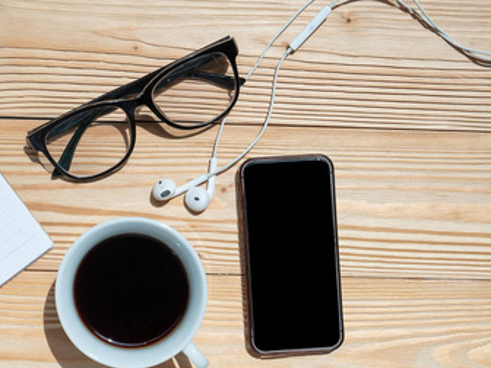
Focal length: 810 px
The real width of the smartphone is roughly 6.3 centimeters.
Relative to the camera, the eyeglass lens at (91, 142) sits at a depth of 55.2 centimeters.
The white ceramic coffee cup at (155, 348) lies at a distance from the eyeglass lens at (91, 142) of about 14.6 centimeters.
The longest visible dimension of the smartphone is 13.3 centimeters.
